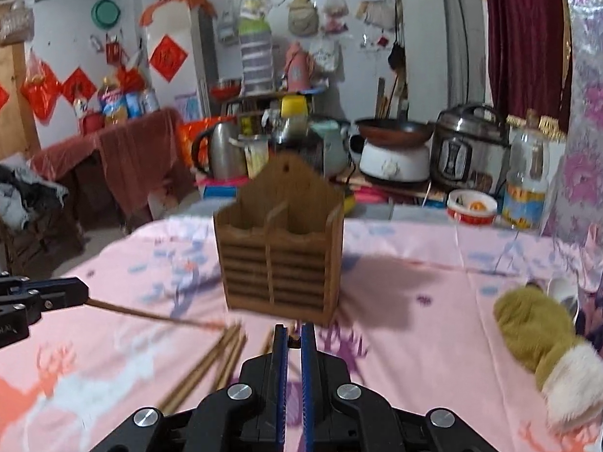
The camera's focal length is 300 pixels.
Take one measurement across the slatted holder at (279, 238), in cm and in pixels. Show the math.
True span ~ 20.2 cm
Edge pixels: (272, 314), (283, 152)
Span in the image = sqrt((283 - 272)**2 + (314 - 152)**2) = 162 px
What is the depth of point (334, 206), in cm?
35.0
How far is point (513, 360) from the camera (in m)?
0.264
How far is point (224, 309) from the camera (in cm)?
39.6
